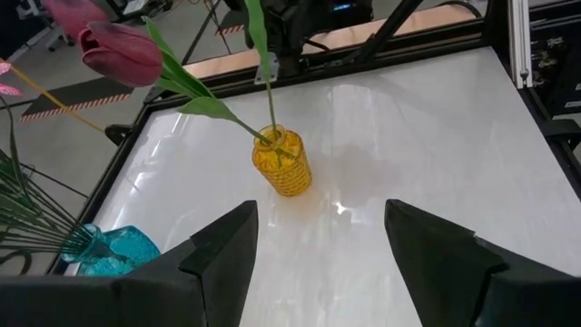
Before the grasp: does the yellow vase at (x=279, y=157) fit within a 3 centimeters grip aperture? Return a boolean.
false
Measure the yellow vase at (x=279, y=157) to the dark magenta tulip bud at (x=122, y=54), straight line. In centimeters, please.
23.0 centimeters
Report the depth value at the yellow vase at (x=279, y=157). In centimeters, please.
38.0 centimeters
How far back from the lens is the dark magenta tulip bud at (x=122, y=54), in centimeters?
17.3 centimeters
